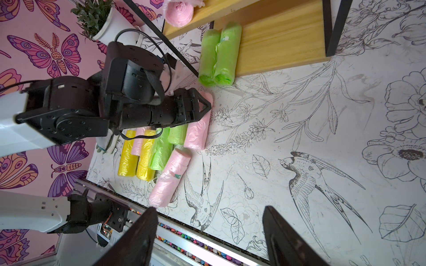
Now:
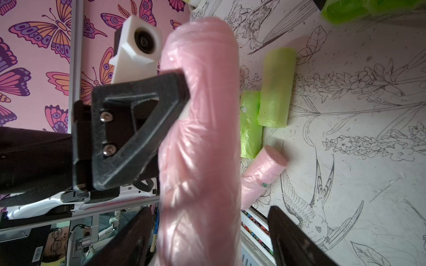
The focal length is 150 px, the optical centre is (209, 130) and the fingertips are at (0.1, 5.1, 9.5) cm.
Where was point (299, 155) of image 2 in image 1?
[194, 161]
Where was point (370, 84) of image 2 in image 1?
[221, 117]
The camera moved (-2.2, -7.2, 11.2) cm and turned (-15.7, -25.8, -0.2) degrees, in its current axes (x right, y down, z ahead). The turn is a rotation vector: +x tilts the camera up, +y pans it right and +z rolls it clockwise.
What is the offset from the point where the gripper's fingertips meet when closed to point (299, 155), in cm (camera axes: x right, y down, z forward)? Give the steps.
Same point in image 1: (194, 161)
Lens distortion: small
Without the rotation = (194, 161) rotated by (15.7, 25.8, 0.2) degrees = (264, 119)
Disparity in y = 119 - 155 = -36 px
Pixels from centre = 119 - 130 = -11 px
Depth = (focal length * move down - pixels from centre * move ahead) / disparity = (150 * (-7.2) - (-11) * 11.2) / (-36) = (-1080 - (-123.2)) / (-36) = -956.8 / (-36) = 26.6 cm
Right of the camera ≈ 16.1 cm
Down from the camera ≈ 4.1 cm
From the fingertips = (right, down, depth) - fingertips = (16.1, 4.1, 26.6) - (0.1, 5.1, 9.5) = (16.0, -1.0, 17.1) cm
Between the fingers? no
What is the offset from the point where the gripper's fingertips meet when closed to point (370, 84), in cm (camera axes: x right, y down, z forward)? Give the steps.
Same point in image 1: (221, 117)
Lens distortion: small
Without the rotation = (221, 117) rotated by (15.7, 25.8, 0.2) degrees = (301, 67)
Disparity in x = 301 - 370 = -69 px
Pixels from centre = 301 - 209 = 92 px
Depth = (focal length * move right - pixels from centre * move ahead) / disparity = (150 * (-2.2) - 92 * 11.2) / (-69) = (-330 - 1030.4) / (-69) = -1360.4 / (-69) = 19.7 cm
Right of the camera ≈ 21.3 cm
Down from the camera ≈ -5.7 cm
From the fingertips = (right, down, depth) - fingertips = (21.3, -5.7, 19.7) - (0.1, 5.1, 9.5) = (21.2, -10.8, 10.2) cm
Between the fingers? no
